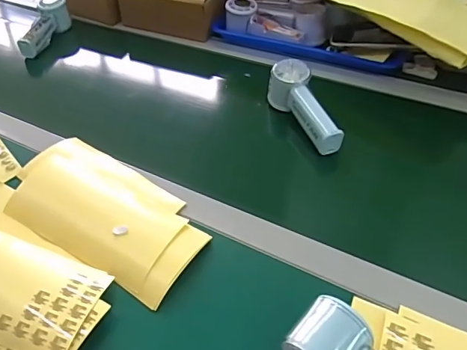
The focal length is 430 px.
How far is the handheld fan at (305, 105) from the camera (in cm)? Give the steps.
Edges: (276, 62), (326, 155)
True span ~ 14.6 cm
Apparent span = sqrt((326 - 276)**2 + (155 - 62)**2) = 106 px
Distance = focal length * true span / apparent span = 430 * 14.6 / 106 = 59.2 cm
